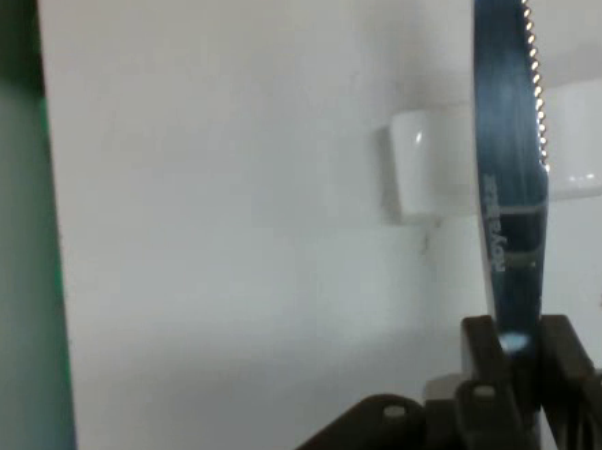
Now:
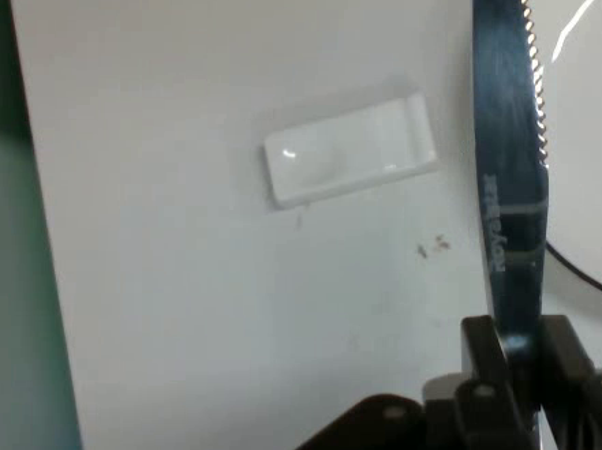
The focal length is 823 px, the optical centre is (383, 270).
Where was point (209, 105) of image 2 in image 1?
[311, 62]
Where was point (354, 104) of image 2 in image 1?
hidden
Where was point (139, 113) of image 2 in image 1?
[210, 64]
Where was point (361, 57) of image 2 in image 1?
[542, 13]
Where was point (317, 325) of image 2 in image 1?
hidden
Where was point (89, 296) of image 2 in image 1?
[115, 314]
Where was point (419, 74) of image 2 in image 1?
out of view
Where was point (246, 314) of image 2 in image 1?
[338, 365]
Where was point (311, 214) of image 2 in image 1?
[447, 233]
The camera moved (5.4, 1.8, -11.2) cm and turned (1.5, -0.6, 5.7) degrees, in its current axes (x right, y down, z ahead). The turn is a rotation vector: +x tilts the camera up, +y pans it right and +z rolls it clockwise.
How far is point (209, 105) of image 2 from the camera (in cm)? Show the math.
Match in image 1: (311, 62)
Lens distortion: small
Without the rotation = (311, 62) rotated by (-1.5, 0.6, -5.7) degrees = (301, 93)
Shift in x = 301 - 209 = 92 px
Pixels from centre = 301 - 383 = -82 px
Depth = (focal length · move right - pixels from centre · move ahead) / shift = (823 · 5.4 - (-82) · (-11.2)) / 92 = (4444.2 - 918.4) / 92 = 3525.8 / 92 = 38.3 cm
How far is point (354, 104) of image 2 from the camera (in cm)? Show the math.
Match in image 1: hidden, so can't triangulate
Depth by eye ≈ 36.8 cm
